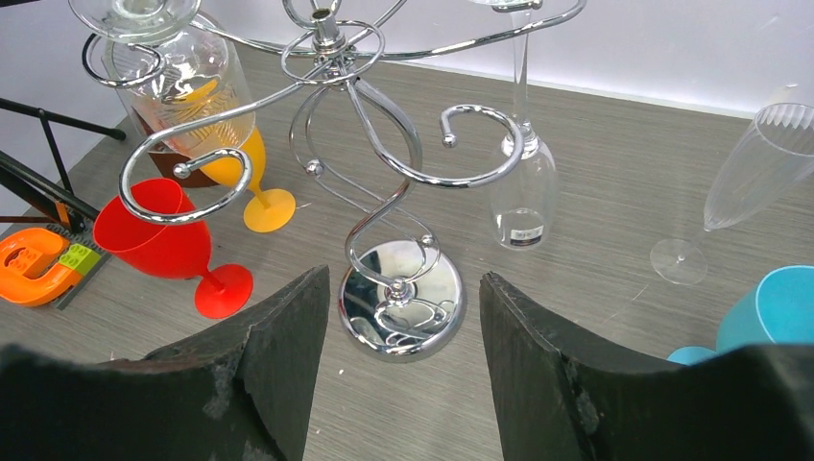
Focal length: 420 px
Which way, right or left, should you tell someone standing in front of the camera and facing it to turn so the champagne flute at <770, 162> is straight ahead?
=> Left.
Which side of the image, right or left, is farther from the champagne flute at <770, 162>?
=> Left.
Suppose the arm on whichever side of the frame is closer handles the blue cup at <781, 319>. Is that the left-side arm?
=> No.
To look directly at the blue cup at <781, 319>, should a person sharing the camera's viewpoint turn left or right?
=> Right.
